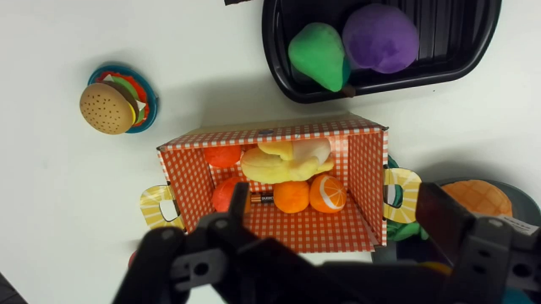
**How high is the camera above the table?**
The camera is at 41.5 centimeters.

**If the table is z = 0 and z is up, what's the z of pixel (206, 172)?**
It's 2.9 centimeters up.

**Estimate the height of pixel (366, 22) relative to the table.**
Its height is 5.7 centimeters.

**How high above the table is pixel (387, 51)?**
It's 7.2 centimeters up.

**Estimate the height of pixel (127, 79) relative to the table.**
Its height is 2.4 centimeters.

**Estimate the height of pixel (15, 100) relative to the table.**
It's 0.0 centimeters up.

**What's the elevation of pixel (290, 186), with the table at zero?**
It's 4.6 centimeters up.

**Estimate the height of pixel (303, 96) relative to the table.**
It's 2.9 centimeters up.

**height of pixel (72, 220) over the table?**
It's 0.0 centimeters up.

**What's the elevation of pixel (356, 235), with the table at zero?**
It's 8.6 centimeters up.

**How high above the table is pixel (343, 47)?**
It's 4.2 centimeters up.

